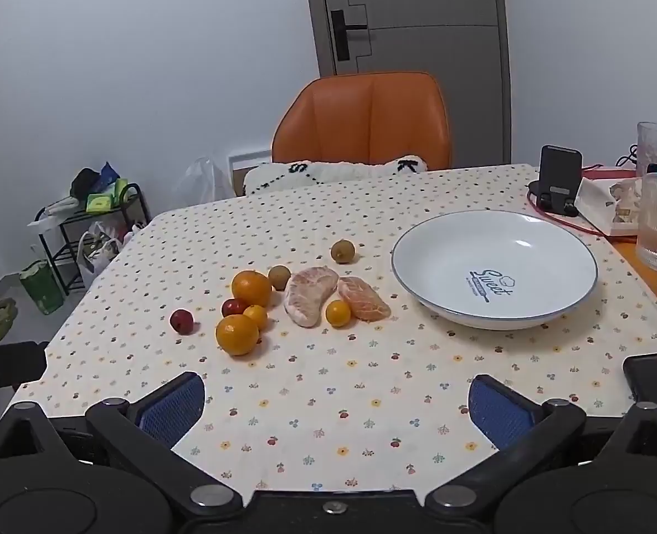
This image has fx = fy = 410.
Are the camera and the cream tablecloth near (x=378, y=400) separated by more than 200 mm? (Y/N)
Y.

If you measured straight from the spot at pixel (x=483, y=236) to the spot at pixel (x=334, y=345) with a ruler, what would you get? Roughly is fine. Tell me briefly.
roughly 222 mm

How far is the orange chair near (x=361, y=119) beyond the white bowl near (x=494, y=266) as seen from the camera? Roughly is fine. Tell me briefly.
About 592 mm.

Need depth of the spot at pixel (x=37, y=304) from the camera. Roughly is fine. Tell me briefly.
Roughly 1910 mm.

